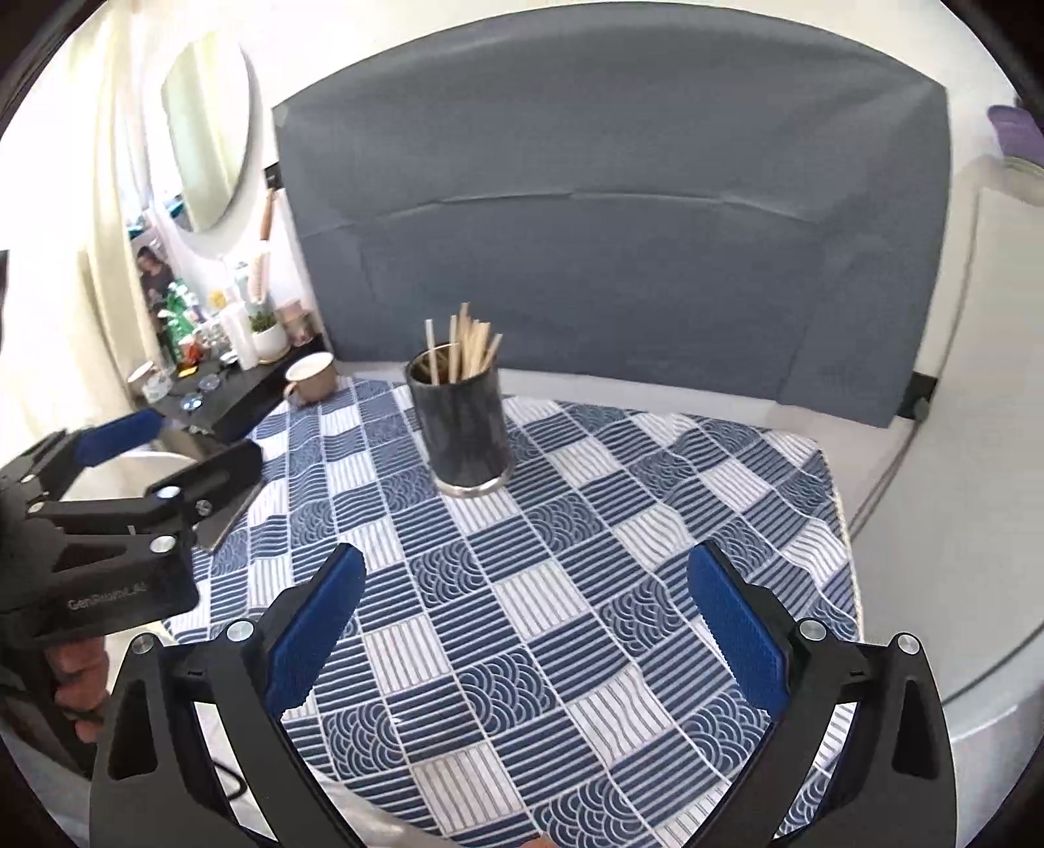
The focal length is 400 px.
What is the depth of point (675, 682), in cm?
29.2
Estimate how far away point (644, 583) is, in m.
0.381
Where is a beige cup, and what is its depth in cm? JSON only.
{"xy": [310, 378], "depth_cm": 68.0}
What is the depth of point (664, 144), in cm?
39.8
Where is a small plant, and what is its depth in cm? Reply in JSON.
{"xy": [262, 322], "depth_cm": 72.1}
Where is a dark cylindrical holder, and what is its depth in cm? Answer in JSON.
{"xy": [462, 416], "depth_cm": 43.4}
